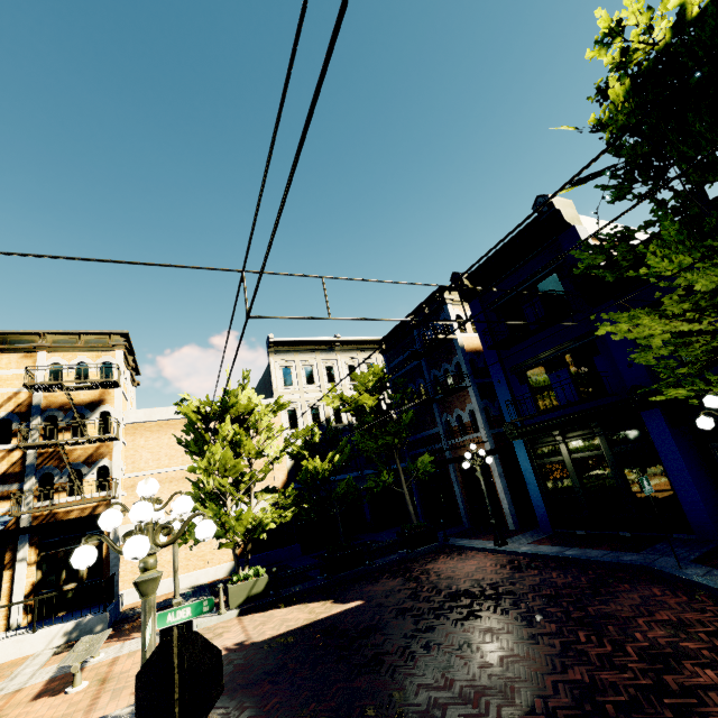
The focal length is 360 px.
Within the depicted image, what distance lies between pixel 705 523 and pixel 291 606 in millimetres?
12010

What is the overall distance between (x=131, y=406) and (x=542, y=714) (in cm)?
2434

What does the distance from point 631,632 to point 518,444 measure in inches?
344

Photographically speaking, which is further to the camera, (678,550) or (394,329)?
(394,329)

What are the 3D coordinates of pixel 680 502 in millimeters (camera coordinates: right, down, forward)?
(8883, 3953, 9922)

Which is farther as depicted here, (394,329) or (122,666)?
(394,329)

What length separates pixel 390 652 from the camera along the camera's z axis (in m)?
7.19

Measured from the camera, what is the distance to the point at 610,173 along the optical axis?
21.8ft

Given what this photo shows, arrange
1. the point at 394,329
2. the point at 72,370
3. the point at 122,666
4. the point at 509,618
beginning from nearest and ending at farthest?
the point at 509,618, the point at 122,666, the point at 72,370, the point at 394,329

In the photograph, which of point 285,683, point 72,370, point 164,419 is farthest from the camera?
point 164,419

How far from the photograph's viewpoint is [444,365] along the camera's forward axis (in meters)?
19.2

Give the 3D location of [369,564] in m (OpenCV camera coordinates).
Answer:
(0.41, 7.99, 13.94)

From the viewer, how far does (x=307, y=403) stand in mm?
24703

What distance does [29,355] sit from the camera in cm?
1650

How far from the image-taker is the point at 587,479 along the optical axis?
1250cm

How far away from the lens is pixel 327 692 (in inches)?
246

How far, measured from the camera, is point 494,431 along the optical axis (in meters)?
17.0

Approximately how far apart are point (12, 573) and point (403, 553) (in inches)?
597

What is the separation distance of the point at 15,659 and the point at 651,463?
20.8 meters

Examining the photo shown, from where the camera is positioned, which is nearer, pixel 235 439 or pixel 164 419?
pixel 235 439

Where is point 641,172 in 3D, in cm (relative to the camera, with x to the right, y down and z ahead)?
(611, -405, 778)

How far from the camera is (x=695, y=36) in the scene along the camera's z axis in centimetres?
548

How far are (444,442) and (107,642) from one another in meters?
15.5
